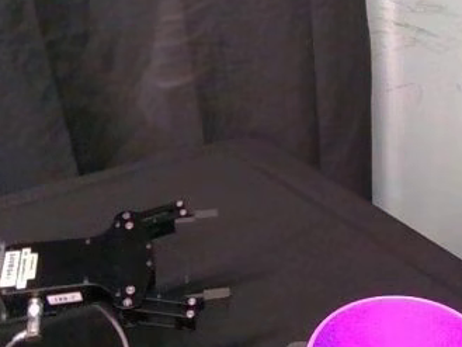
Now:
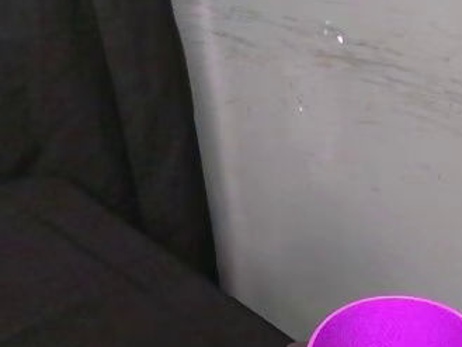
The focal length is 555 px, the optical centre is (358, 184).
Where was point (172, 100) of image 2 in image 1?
[357, 80]
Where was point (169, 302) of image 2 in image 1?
[378, 238]
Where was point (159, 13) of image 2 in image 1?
[356, 4]
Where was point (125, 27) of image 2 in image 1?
[330, 14]
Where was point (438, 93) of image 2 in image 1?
out of view
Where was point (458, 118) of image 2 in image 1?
out of view
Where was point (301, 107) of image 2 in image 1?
out of view
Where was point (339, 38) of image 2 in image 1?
out of view
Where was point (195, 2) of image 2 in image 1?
out of view
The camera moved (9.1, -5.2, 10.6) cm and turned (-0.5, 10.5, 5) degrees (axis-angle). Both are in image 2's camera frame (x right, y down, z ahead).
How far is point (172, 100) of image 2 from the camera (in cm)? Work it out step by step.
Match in image 1: (357, 80)
Lens distortion: small
With the camera's turn undone = (357, 80) rotated by (0.5, -10.5, -5) degrees = (245, 78)
Disparity in x = 245 - 172 = 73 px
Pixels from centre = 245 - 358 = -113 px
Depth = (focal length * move right - pixels from centre * move ahead) / disparity = (555 * 9.1 - (-113) * 10.6) / 73 = (5050.5 - (-1197.8)) / 73 = 6248.3 / 73 = 85.6 cm
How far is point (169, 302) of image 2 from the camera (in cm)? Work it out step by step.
Match in image 1: (378, 238)
Lens distortion: small
With the camera's turn undone = (378, 238) rotated by (0.5, -10.5, -5) degrees = (280, 236)
Disparity in x = 280 - 169 = 111 px
Pixels from centre = 280 - 358 = -78 px
Depth = (focal length * move right - pixels from centre * move ahead) / disparity = (555 * 9.1 - (-78) * 10.6) / 111 = (5050.5 - (-826.8)) / 111 = 5877.3 / 111 = 52.9 cm
